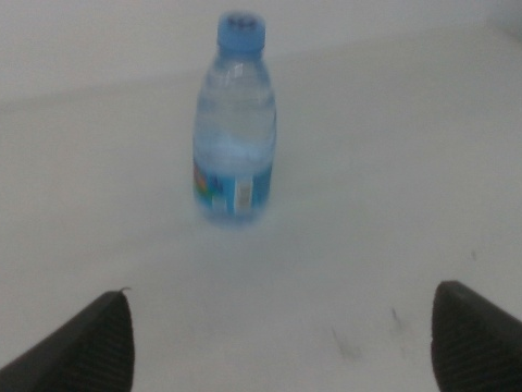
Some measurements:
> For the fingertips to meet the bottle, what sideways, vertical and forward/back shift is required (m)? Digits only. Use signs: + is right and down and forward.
(-0.024, -0.012, 0.232)
